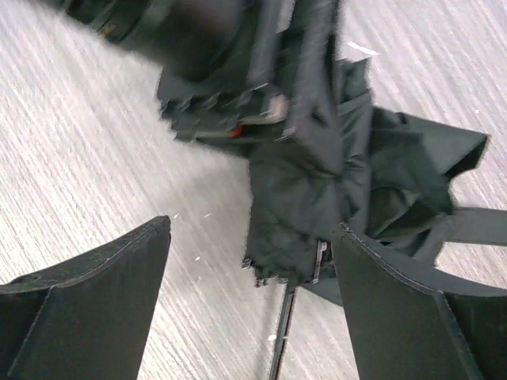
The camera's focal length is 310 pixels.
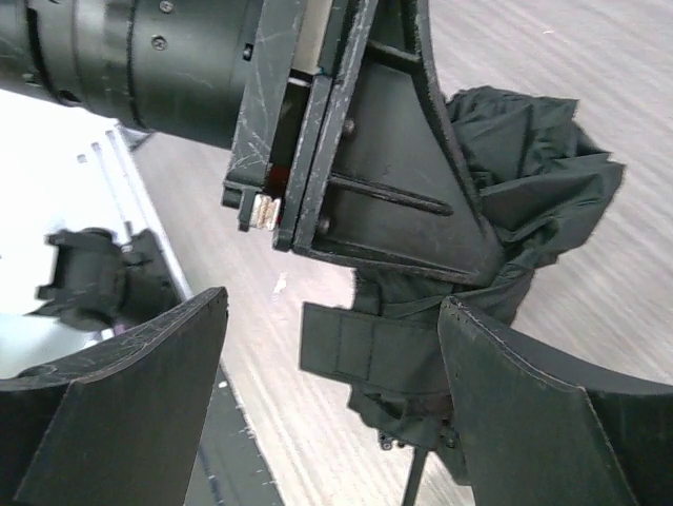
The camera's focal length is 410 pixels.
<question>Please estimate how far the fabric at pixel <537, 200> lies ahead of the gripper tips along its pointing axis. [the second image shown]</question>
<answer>0.017 m forward.</answer>
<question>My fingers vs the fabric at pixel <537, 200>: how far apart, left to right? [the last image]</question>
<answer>Maybe 0.068 m right.</answer>
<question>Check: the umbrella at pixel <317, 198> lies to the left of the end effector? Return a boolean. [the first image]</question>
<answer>false</answer>
